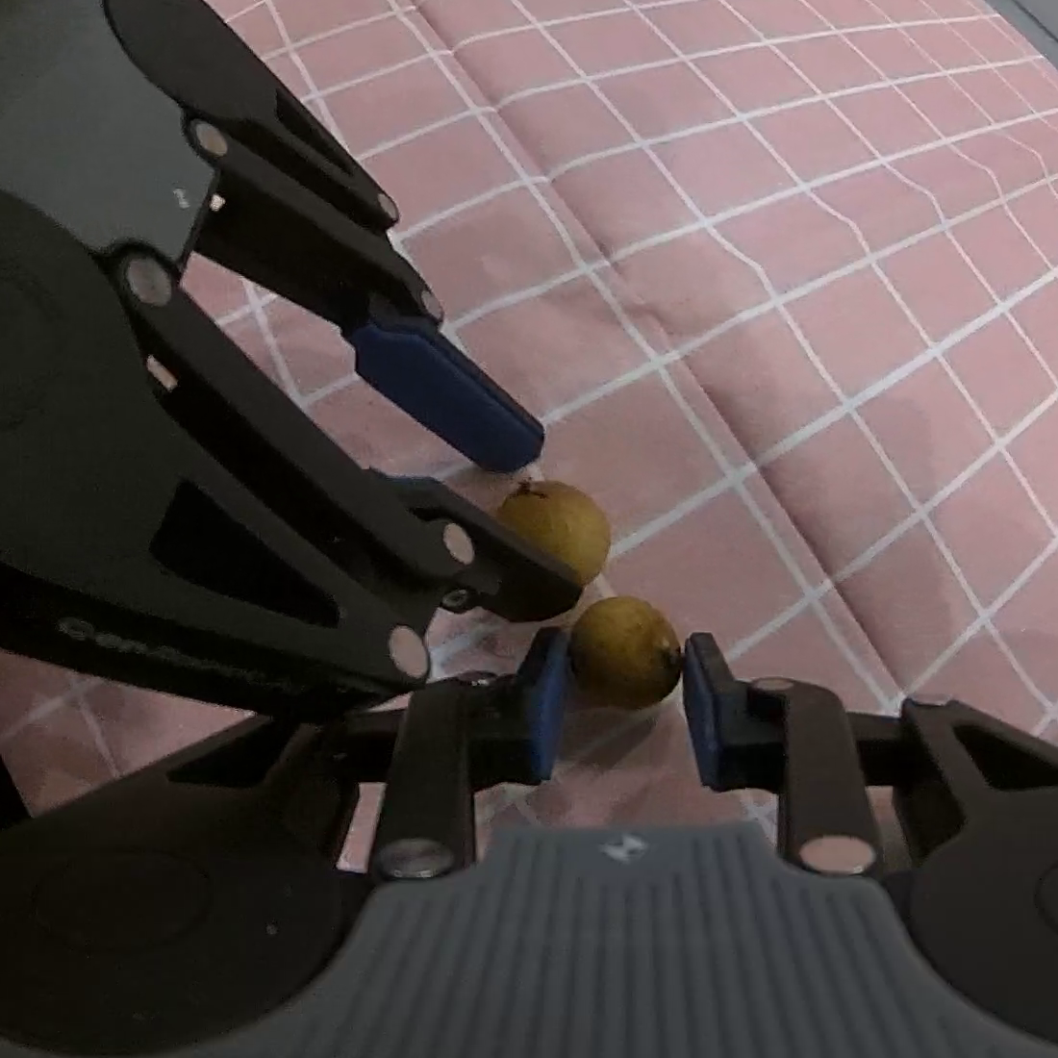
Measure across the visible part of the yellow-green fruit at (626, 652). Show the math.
True size: about 2.4 cm
Edge pixels: (626, 596), (626, 708)
Size in pixels = 708 - 596 = 112 px
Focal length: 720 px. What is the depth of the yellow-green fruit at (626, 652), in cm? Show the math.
Distance = focal length * true size / size in pixels = 720 * 2.4 / 112 = 15.4 cm
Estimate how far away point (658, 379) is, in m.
0.20
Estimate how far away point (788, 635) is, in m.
0.19
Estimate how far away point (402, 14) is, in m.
0.24
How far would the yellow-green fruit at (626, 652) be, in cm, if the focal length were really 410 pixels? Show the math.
Distance = focal length * true size / size in pixels = 410 * 2.4 / 112 = 8.8 cm
